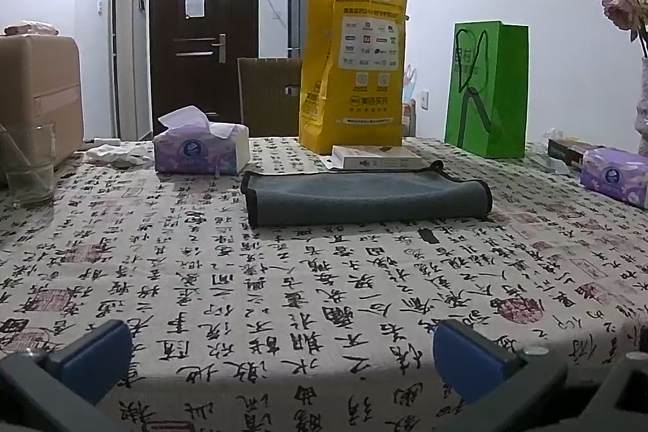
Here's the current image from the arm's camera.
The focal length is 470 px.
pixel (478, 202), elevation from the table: 1.8 centimeters
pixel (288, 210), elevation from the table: 1.7 centimeters
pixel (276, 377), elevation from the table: 0.0 centimeters
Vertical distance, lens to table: 18.4 centimeters
